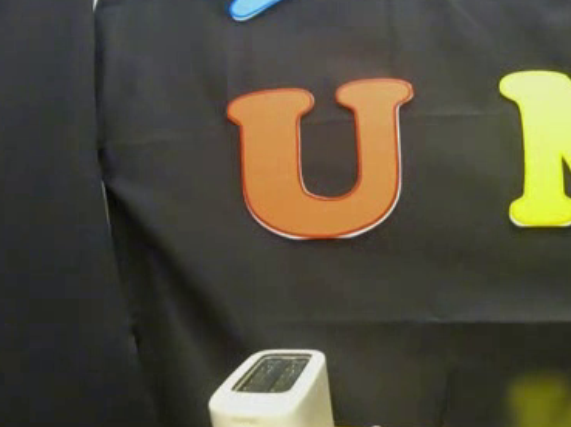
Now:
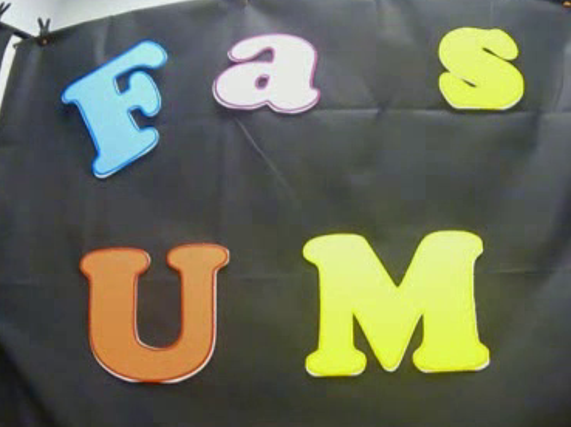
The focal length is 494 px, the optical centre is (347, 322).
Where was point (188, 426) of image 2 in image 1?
[367, 290]
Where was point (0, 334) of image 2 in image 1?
[130, 201]
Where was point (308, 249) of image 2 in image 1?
[506, 85]
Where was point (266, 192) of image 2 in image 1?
[449, 27]
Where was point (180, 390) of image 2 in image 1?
[358, 246]
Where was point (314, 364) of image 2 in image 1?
[520, 212]
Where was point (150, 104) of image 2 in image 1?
out of view
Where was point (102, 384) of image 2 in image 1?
[261, 245]
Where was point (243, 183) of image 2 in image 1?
[420, 17]
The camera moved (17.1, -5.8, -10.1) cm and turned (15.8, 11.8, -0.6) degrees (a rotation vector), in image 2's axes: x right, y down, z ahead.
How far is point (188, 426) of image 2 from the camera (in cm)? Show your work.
Same point in image 1: (367, 290)
Lens distortion: too large to triangulate
Estimated depth ≈ 85.2 cm
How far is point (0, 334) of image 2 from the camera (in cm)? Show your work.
Same point in image 1: (130, 201)
Lens distortion: too large to triangulate
Estimated depth ≈ 82.9 cm
